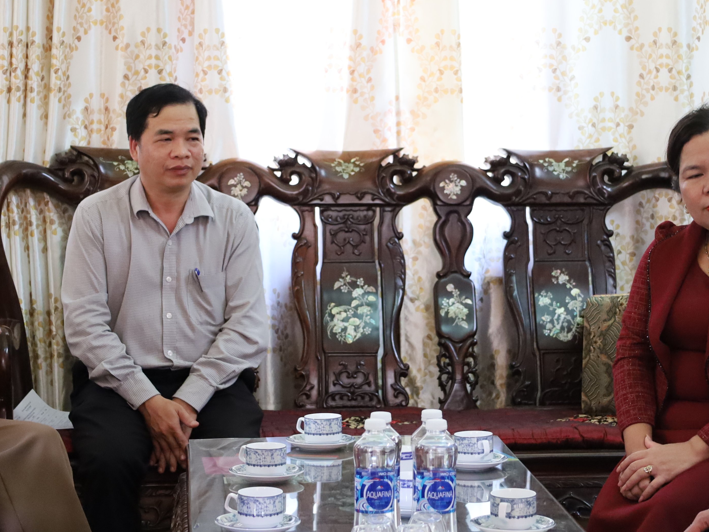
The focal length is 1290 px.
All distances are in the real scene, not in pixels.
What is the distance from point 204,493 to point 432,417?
454 millimetres

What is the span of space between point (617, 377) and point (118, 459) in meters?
1.24

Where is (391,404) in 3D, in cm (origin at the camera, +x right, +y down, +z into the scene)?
(11, 42, 388)

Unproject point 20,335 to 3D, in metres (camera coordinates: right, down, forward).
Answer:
(-0.91, 0.19, 3.54)

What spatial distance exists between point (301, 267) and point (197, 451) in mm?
1247

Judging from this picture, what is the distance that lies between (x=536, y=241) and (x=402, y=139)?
578mm

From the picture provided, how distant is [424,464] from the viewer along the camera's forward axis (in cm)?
220

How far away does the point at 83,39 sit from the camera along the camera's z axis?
159 inches

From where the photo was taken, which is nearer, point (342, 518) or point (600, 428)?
point (342, 518)

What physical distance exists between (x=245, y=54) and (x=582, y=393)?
156cm

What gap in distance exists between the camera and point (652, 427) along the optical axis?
2.91 meters

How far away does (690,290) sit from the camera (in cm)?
285

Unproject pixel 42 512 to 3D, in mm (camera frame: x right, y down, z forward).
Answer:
(-651, 513, 2720)

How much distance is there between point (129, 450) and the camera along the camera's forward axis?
3.25 meters

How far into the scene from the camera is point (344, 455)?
2734 mm

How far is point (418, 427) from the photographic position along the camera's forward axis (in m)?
2.66

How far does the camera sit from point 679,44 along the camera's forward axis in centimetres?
417

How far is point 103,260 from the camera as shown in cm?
356

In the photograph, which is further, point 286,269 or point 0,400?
point 286,269

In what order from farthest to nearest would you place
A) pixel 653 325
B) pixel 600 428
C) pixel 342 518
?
pixel 600 428 > pixel 653 325 > pixel 342 518

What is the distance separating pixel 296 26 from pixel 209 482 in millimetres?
2118

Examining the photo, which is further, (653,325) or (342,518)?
(653,325)

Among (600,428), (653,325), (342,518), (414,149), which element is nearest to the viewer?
(342,518)
